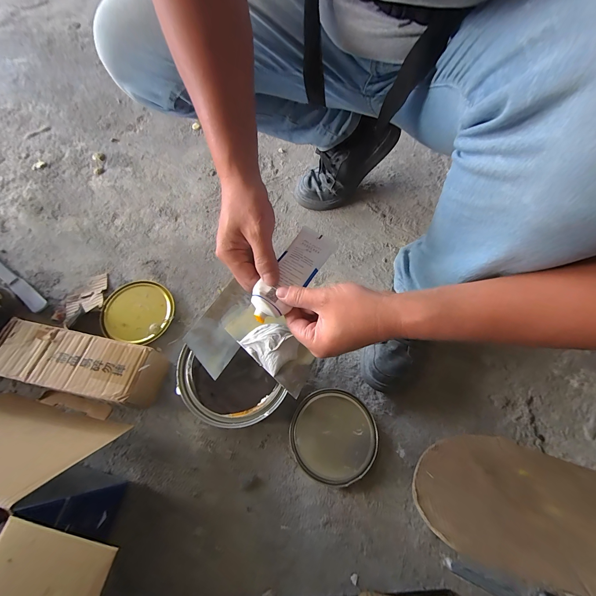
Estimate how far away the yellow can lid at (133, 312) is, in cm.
57.8
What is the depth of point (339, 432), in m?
0.482
